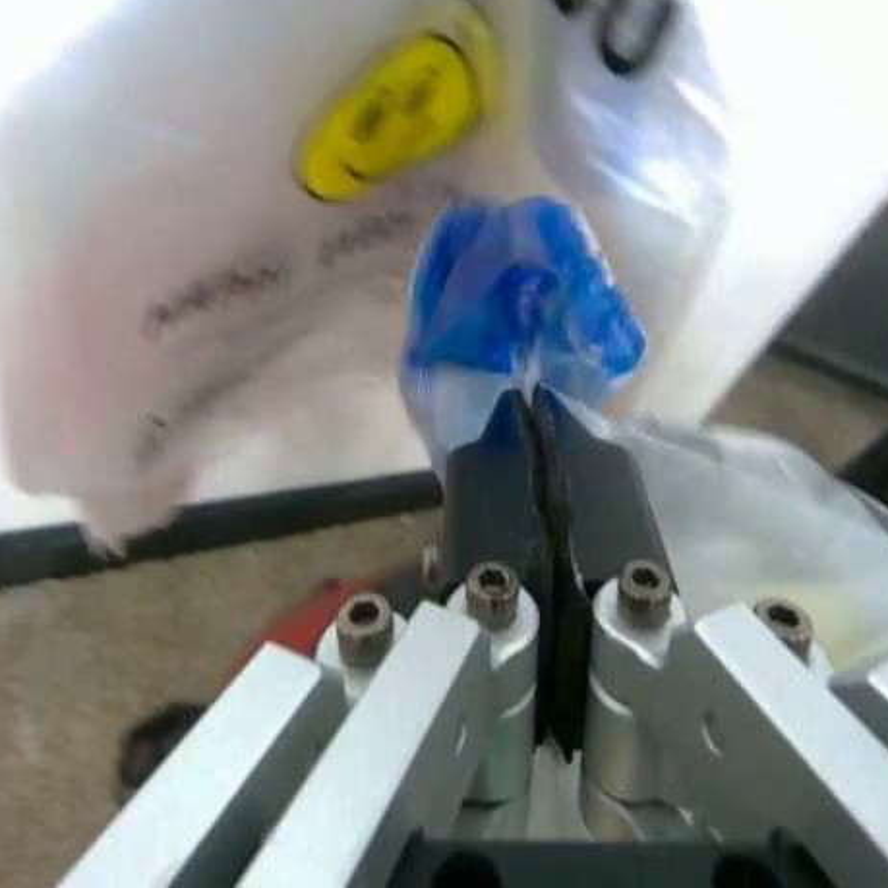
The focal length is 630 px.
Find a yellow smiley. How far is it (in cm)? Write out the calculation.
Position in the image: (428, 89)
Opposite edges: (308, 190), (493, 37)
Size in pixels = √((493 − 308)² + (190 − 37)²) = 240 px
True size ≈ 10.1 cm
Distance = focal length × true size ÷ size in pixels = 630 × 10.1 ÷ 240 = 26.5 cm
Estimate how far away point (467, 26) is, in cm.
27.5
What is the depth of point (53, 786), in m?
0.43
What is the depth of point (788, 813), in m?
0.07
